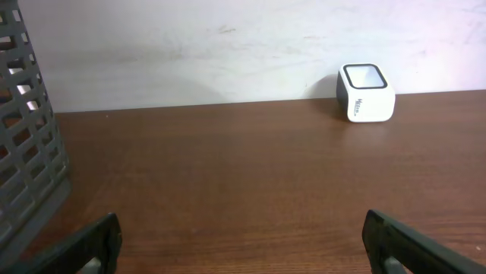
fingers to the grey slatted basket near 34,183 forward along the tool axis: 16.8 centimeters
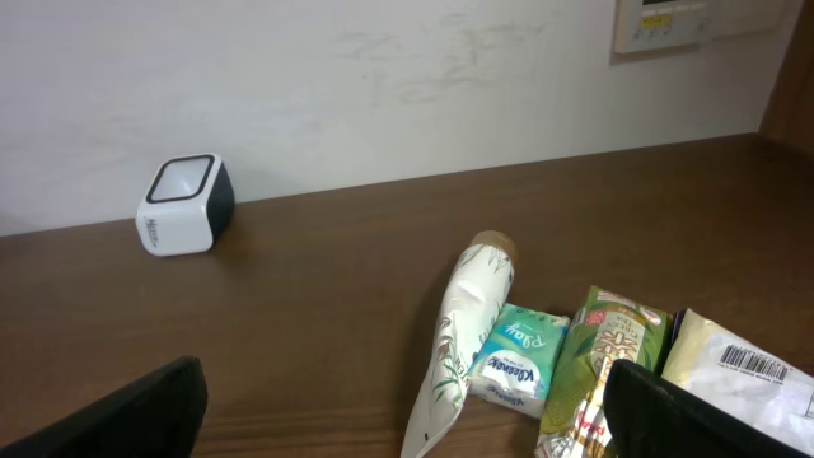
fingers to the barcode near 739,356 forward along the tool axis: 9.8 centimeters
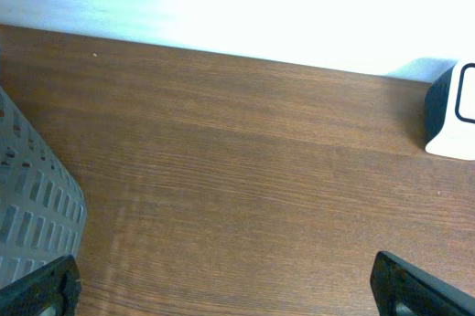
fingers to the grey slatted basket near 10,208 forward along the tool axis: 11.4 centimeters
